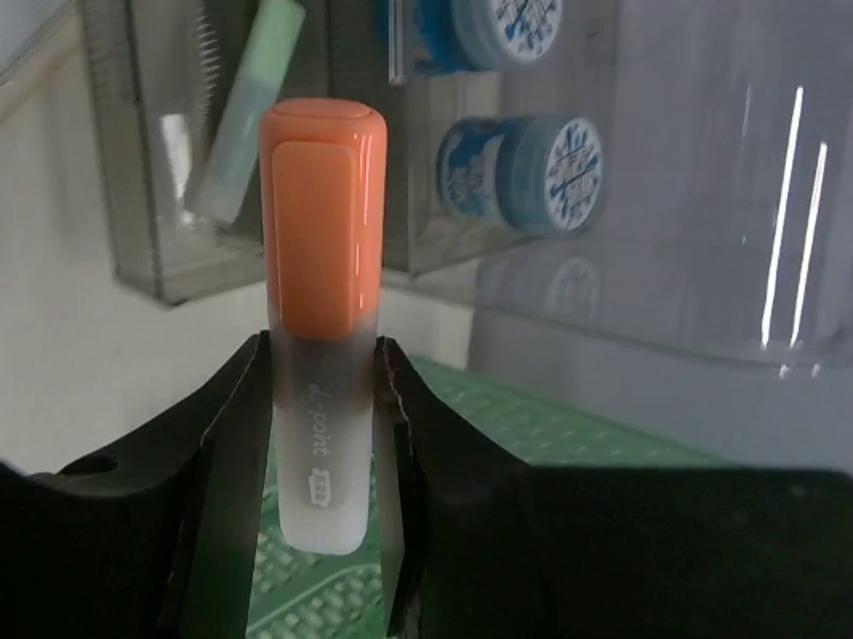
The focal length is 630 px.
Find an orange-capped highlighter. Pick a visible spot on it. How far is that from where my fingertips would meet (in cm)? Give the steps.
Where the fingertips would meet: at (324, 347), depth ≈ 14.9 cm
Orange-capped highlighter: at (324, 146), depth ≈ 11.0 cm
Forward = object depth - fingertip depth = 11.0 - 14.9 = -3.9 cm
Right of the fingertips ≈ 0.2 cm
Down from the fingertips ≈ -3.9 cm
Distance = √(forward² + right² + down²) = √((-3.9)² + 0.2² + (-3.9)²) = 5.5 cm
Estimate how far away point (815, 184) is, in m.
0.404
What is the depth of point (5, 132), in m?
0.303
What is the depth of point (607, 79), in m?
0.464
